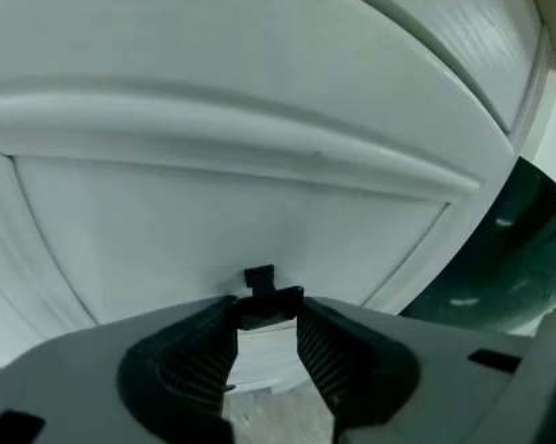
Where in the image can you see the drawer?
[238,213]

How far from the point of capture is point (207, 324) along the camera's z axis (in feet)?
0.231

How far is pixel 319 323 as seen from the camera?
3.22 inches

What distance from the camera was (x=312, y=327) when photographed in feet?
0.289

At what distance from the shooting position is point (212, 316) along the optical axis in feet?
0.250

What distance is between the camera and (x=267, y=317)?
0.101m

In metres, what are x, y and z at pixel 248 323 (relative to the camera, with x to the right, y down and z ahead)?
(-0.014, 0.052, 0.099)

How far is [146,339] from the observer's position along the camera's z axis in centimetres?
5.2

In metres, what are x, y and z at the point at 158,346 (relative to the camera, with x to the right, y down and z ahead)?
(-0.035, 0.038, 0.051)

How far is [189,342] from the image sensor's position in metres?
0.059

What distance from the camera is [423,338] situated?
0.175ft
